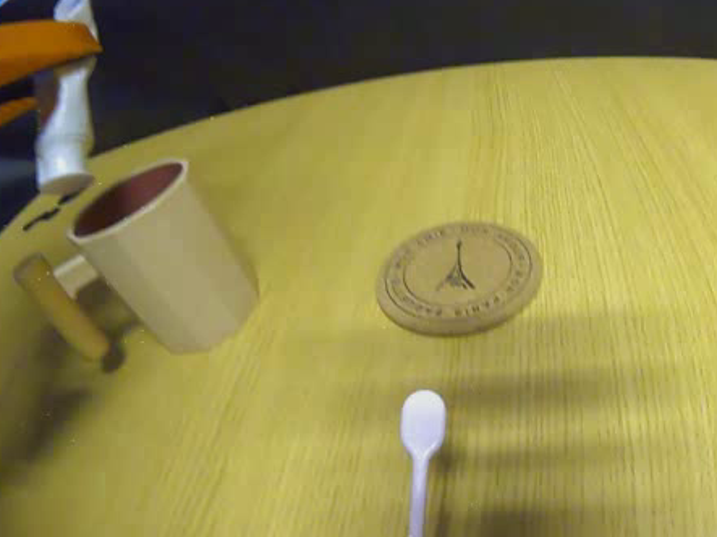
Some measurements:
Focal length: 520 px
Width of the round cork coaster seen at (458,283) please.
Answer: 8.5 cm
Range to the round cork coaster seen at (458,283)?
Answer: 26.0 cm
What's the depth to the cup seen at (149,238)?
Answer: 22.9 cm
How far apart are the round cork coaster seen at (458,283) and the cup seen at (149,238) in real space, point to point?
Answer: 15.7 cm
